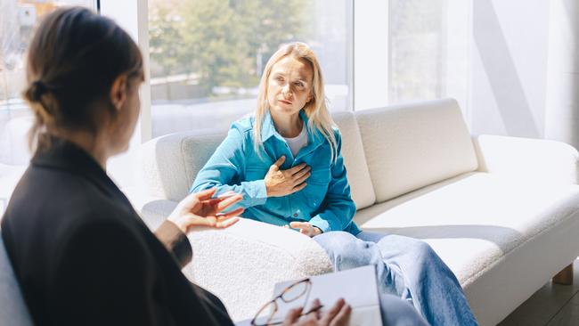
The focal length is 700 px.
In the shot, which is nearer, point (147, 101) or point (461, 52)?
point (147, 101)

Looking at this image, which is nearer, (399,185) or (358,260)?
(358,260)

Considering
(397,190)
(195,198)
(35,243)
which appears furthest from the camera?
(397,190)

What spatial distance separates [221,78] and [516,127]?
2290 millimetres

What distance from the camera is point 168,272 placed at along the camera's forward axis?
1027 mm

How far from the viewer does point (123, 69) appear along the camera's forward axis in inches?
39.6

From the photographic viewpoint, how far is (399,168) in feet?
10.8

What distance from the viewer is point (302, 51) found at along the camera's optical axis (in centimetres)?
232

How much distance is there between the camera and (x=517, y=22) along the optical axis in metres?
4.89

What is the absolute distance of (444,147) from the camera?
364 cm

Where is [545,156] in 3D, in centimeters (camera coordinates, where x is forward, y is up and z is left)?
(355, 3, -130)

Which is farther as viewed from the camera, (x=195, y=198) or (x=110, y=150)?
(x=195, y=198)

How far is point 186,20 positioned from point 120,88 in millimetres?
2812

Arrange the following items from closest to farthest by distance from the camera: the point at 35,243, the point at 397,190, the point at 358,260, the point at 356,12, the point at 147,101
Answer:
the point at 35,243
the point at 358,260
the point at 147,101
the point at 397,190
the point at 356,12

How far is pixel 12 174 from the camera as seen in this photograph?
99.4 inches

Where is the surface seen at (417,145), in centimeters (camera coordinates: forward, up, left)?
(345, 9, -63)

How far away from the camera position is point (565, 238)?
3.03 m

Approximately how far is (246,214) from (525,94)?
3244mm

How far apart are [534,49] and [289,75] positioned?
310 centimetres

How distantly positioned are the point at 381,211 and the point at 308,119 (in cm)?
79

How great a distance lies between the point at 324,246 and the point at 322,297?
818mm

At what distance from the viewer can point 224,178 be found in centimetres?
220

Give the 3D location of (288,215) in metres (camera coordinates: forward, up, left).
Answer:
(2.32, -0.18, 0.00)
